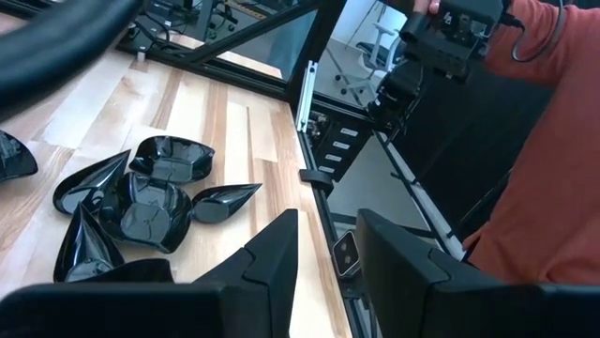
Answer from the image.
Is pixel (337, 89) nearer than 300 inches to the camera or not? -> Yes.
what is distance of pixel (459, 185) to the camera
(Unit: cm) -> 220.0
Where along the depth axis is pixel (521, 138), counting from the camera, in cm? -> 185.2
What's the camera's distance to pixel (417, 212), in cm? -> 228.9
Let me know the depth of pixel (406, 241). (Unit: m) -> 0.078
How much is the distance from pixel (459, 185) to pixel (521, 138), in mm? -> 506
